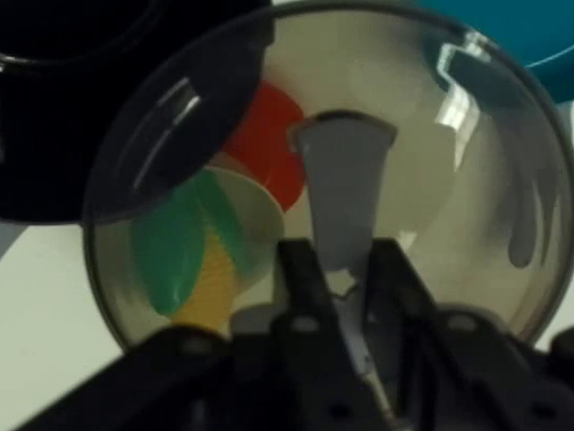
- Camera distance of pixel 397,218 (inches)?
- about 7.1in
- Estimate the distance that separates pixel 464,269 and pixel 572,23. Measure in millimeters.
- about 181mm
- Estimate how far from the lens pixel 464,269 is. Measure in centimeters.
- about 18.9cm
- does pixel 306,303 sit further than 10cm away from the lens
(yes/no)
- yes
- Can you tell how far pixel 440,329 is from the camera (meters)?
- about 0.131m
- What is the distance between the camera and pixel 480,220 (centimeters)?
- about 18.6cm
